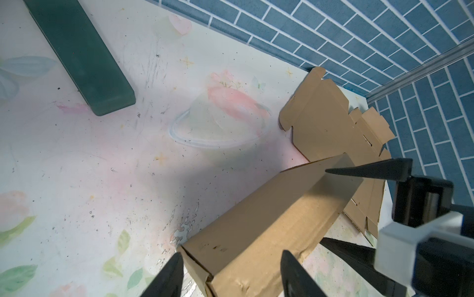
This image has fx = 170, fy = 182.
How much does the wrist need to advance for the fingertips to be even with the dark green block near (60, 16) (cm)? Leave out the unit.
27.2
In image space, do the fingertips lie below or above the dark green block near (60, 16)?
below
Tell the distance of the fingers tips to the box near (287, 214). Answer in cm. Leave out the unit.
12.0
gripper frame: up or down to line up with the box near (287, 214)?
down
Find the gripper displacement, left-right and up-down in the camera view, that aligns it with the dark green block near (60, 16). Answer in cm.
left by 26.3; up by 16.2
